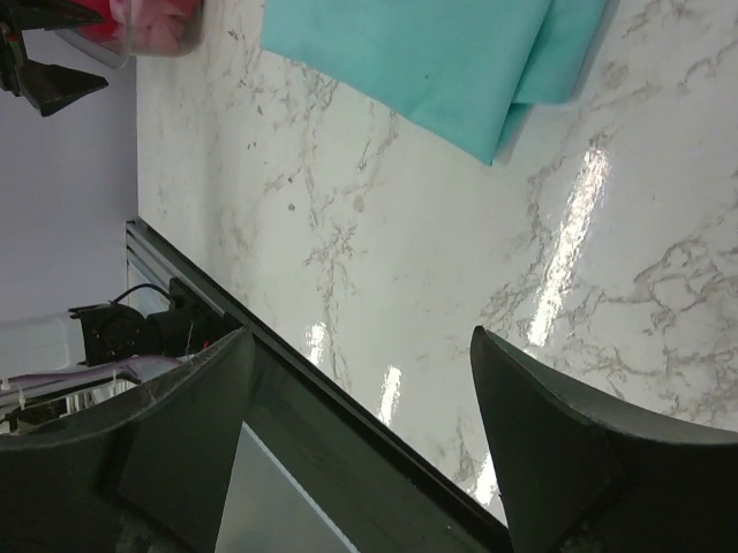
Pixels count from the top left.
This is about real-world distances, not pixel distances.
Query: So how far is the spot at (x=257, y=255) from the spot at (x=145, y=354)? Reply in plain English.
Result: Roughly 18.0 cm in a straight line.
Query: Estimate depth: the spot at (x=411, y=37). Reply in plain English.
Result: 26.7 cm from the camera.
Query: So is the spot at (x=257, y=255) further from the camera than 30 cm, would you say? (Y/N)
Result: Y
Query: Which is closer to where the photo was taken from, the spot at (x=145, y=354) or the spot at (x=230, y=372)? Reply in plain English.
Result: Pretty sure it's the spot at (x=230, y=372).
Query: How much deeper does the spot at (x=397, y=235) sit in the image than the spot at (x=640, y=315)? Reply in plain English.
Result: The gap is 11.1 cm.
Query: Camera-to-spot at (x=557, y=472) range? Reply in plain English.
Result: 8.3 cm from the camera.
